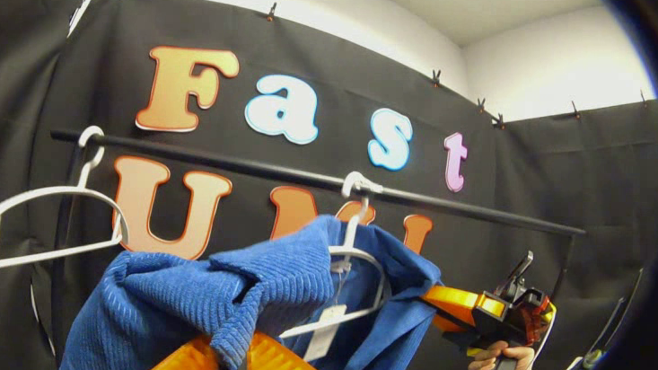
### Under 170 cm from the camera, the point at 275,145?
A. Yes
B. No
A. Yes

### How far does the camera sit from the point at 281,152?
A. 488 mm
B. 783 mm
B. 783 mm

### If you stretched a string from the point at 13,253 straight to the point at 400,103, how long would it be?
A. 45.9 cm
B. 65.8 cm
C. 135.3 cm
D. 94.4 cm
C. 135.3 cm

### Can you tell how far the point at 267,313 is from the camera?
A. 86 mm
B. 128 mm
B. 128 mm

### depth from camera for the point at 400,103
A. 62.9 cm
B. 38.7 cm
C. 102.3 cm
C. 102.3 cm

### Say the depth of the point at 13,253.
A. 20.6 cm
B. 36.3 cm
B. 36.3 cm

